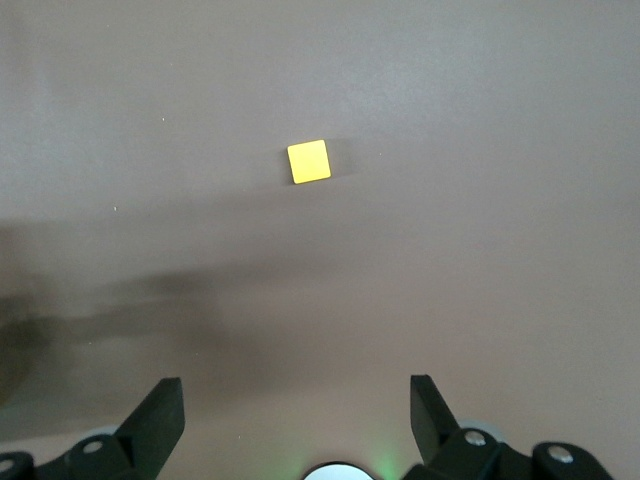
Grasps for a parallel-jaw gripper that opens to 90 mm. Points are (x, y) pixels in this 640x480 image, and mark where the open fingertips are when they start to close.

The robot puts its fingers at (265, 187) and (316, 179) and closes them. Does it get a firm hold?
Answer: No

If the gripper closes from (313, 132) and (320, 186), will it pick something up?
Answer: Yes

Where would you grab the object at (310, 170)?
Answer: [[285, 166], [334, 155]]

